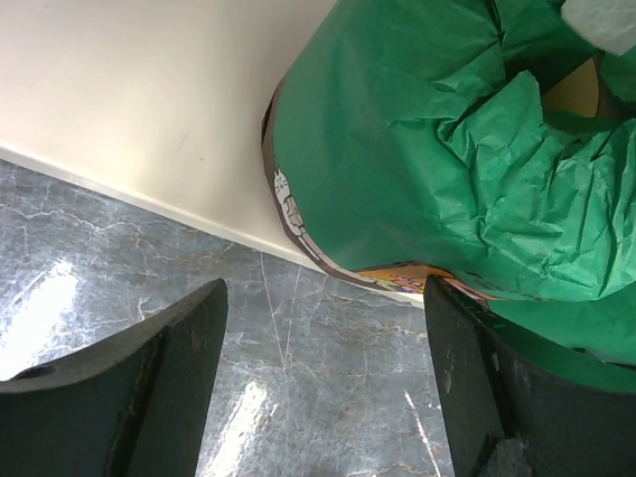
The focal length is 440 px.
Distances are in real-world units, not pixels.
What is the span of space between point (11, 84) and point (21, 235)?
0.06 meters

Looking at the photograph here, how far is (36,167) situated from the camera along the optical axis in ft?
0.56

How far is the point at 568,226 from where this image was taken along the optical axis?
0.10 metres

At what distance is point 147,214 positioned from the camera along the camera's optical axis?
0.667ft

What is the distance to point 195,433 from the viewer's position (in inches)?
4.59

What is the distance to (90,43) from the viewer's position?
17.5cm

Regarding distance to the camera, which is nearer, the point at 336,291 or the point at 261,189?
the point at 261,189

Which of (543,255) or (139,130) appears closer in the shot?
(543,255)

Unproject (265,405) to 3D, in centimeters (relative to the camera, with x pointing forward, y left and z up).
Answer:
(21.9, 2.6, -8.3)

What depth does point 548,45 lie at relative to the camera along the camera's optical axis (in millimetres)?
101

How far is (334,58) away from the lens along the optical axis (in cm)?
12.2

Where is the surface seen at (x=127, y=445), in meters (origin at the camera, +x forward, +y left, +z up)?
(0.077, 0.033, -0.036)

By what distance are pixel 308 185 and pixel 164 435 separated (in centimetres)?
9.2

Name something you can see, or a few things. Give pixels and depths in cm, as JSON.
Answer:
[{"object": "cream bottom board", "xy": [112, 89], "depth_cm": 17.7}]

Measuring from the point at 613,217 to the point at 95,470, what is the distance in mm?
114

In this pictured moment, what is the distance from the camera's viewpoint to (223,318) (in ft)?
0.48

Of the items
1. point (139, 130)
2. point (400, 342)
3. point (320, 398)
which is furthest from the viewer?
point (400, 342)

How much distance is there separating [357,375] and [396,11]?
18.9 cm
